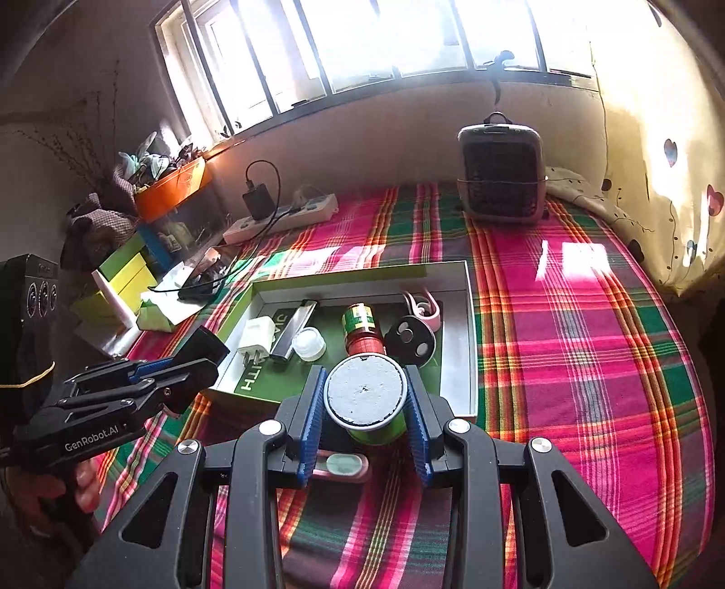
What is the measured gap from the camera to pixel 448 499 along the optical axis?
0.443 feet

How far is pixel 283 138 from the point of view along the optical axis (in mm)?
523

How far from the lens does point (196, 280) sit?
1.346ft

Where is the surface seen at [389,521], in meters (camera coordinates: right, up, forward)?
(0.018, -0.135, 0.134)

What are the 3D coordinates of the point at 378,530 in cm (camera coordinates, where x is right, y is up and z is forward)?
(1.1, -14.1, 13.1)

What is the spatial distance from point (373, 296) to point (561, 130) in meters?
0.475

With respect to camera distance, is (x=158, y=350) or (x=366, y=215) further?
(x=366, y=215)

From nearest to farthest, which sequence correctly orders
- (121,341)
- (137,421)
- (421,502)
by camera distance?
(137,421), (421,502), (121,341)

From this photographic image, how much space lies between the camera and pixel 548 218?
12.61 inches

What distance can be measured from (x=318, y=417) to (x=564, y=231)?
37.4cm

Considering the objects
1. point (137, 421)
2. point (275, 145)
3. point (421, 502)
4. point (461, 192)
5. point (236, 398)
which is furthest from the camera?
point (275, 145)

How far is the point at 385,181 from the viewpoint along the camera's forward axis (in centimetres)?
53.2

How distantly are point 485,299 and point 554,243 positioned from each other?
14.4cm

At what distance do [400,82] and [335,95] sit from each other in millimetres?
131

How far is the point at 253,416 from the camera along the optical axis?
220mm

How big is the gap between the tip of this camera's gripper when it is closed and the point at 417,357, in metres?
0.085

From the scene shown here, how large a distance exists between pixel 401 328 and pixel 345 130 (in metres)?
0.452

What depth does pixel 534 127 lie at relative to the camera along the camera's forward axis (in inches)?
14.03

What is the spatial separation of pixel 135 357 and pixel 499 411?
20.08 inches

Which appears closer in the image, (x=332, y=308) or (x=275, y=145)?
(x=332, y=308)

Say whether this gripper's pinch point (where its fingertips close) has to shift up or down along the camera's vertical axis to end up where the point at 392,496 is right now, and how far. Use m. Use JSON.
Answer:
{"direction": "down", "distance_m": 0.086}

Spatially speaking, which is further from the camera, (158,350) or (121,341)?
(121,341)

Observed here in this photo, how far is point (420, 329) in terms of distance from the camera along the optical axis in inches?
8.31

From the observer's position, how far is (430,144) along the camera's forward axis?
1.492 ft

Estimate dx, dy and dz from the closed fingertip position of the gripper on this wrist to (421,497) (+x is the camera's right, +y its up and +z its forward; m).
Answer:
(0.037, -0.085, 0.012)

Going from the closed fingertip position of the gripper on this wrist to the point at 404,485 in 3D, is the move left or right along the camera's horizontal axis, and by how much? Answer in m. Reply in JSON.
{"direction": "right", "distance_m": 0.027}

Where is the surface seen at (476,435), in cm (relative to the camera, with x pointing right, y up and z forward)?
(3.5, -4.0, 7.2)
